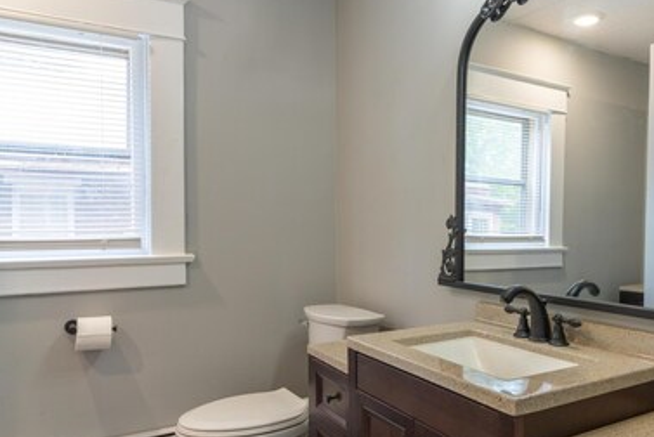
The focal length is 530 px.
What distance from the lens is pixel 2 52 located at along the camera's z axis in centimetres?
218

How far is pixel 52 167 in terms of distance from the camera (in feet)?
7.38

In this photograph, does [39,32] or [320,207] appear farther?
[320,207]

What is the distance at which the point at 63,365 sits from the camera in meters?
2.22

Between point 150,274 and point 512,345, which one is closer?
point 512,345

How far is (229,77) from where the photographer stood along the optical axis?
2.49 meters

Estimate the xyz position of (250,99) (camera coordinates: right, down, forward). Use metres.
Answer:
(-0.34, -0.55, 2.53)

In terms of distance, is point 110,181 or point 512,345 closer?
point 512,345

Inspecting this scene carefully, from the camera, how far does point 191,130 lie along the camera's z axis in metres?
2.41

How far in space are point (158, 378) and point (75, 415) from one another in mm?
328

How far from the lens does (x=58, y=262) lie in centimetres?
218

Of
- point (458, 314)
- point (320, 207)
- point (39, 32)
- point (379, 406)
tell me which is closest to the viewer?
point (379, 406)

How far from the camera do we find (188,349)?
7.88 feet

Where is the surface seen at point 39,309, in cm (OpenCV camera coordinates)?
(-111, 36, 218)

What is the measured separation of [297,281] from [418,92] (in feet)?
3.62

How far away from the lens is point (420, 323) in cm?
204

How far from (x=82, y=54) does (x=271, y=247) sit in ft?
3.65

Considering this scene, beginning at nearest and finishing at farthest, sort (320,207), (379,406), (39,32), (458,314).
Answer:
1. (379,406)
2. (458,314)
3. (39,32)
4. (320,207)

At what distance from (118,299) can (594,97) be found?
1950 millimetres

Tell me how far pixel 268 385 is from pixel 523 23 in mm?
1917

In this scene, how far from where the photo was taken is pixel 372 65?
2.38m

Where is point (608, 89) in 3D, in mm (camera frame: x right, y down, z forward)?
(773, -355, 1376)

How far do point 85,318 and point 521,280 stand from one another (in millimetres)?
1696
